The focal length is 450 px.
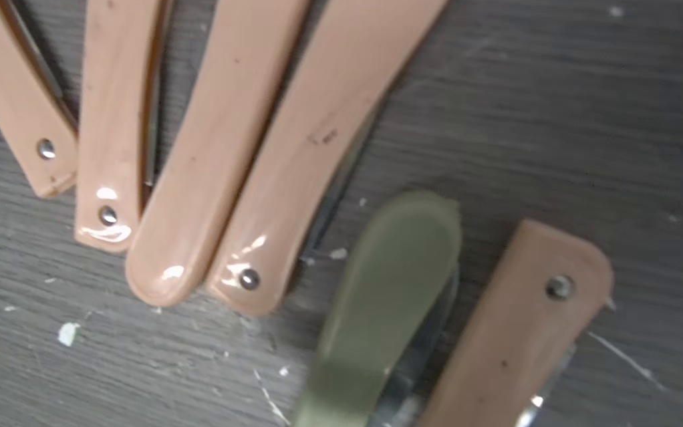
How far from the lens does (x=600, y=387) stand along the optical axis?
117 millimetres

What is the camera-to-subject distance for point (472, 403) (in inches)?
4.48

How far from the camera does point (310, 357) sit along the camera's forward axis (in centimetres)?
13.0

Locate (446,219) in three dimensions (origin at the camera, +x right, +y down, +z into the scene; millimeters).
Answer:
(23, 2, 110)

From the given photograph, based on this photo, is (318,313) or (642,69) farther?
(318,313)

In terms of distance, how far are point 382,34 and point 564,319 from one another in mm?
72

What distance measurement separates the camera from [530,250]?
0.355 ft

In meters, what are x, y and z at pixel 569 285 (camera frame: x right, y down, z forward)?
(0.049, 0.015, 0.107)

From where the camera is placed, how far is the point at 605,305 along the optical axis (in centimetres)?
11.3

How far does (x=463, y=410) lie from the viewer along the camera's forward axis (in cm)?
11.5

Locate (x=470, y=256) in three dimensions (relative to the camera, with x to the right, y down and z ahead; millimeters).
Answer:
(31, 10, 116)

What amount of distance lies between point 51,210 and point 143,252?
42mm

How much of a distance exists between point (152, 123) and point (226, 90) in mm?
26

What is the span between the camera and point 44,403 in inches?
5.99

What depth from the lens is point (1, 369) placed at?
15.3cm

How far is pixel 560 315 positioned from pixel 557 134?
0.123 feet

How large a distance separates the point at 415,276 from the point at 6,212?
0.443ft

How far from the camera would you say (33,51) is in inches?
4.76

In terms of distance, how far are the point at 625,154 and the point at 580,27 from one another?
0.03m
